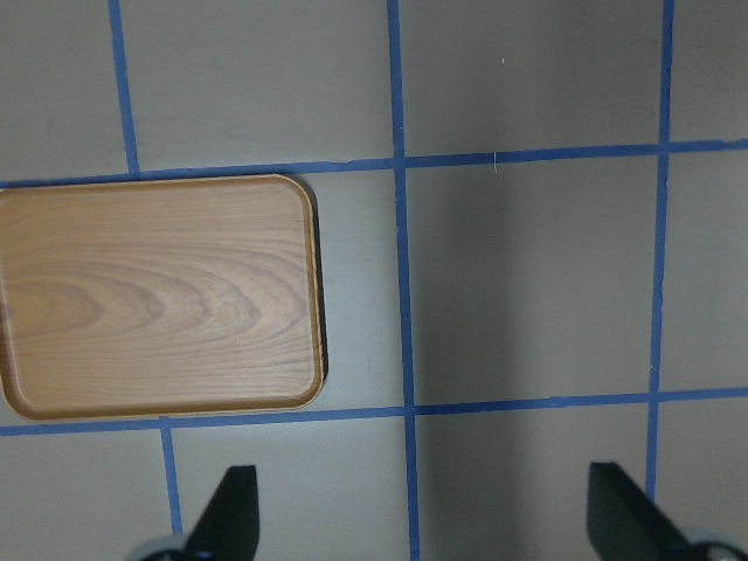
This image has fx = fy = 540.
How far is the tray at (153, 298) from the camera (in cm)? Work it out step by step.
True size ≈ 22.6 cm
Edge pixels: (153, 182), (166, 414)
Size in pixels = √((166 - 153)² + (414 - 182)²) = 232 px
Distance from the camera = focal length · true size / size in pixels = 540 · 22.6 / 232 = 52.6 cm
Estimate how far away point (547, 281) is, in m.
0.51
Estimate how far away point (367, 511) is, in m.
0.55
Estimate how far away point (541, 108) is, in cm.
48.8
